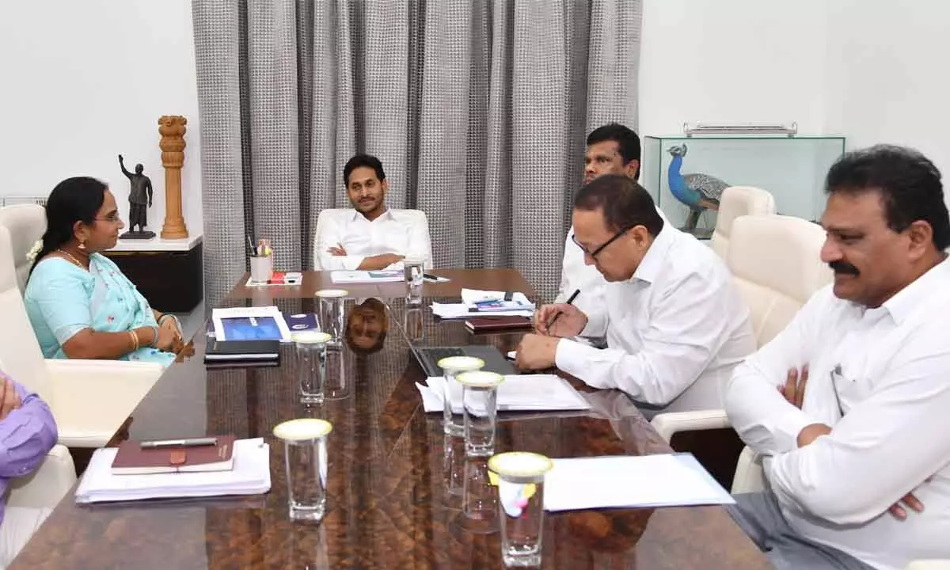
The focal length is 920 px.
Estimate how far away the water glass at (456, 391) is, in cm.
154.2
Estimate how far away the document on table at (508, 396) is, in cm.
175.3
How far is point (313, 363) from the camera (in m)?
1.742
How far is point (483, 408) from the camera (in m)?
1.441
